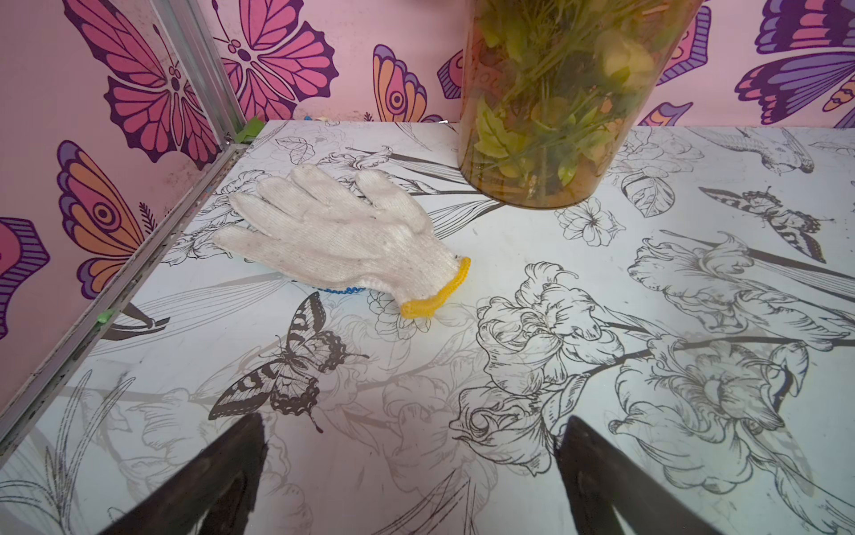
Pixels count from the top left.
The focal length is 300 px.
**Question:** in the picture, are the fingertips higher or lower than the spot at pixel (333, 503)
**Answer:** Higher

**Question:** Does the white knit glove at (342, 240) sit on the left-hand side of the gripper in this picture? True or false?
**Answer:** True

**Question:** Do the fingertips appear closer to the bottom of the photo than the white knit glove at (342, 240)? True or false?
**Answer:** True

